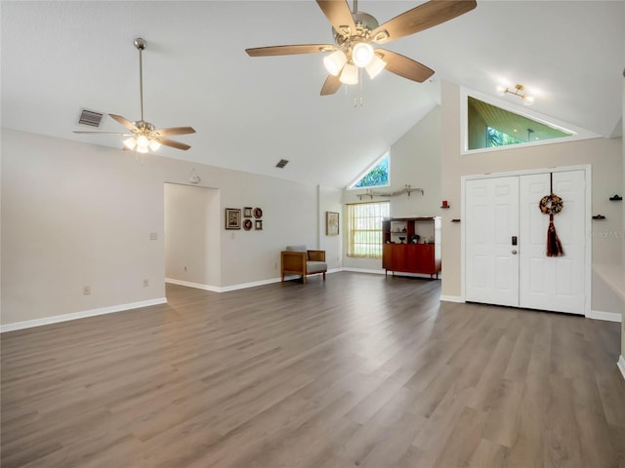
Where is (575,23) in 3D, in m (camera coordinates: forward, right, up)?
(2.49, 2.06, 1.65)

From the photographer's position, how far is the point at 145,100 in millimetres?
4449

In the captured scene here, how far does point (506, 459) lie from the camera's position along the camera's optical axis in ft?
5.70

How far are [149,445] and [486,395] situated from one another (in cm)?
234

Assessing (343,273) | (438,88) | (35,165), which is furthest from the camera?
(343,273)

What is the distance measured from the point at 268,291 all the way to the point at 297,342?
3.24 metres

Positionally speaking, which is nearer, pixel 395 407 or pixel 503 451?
pixel 503 451

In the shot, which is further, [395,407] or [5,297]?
[5,297]

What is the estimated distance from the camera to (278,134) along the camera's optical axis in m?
6.44

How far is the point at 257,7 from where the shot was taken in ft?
11.4

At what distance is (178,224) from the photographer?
7.65 m

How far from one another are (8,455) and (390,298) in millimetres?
5122

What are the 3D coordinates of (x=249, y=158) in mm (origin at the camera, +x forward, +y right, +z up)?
(6828, -1349, 1620)

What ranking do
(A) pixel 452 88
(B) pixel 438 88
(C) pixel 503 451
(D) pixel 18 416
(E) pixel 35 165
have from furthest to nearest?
(B) pixel 438 88
(A) pixel 452 88
(E) pixel 35 165
(D) pixel 18 416
(C) pixel 503 451

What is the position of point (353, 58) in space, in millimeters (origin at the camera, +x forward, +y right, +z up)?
(2170, 276, 1199)

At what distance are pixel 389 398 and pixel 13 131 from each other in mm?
5479

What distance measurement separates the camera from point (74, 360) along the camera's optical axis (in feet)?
10.4

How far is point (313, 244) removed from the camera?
9.08 m

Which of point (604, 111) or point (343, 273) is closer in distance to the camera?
point (604, 111)

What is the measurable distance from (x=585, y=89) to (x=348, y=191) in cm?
691

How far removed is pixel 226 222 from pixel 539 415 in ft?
19.3

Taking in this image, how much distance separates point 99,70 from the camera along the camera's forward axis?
12.3 ft

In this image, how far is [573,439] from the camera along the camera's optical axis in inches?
75.0
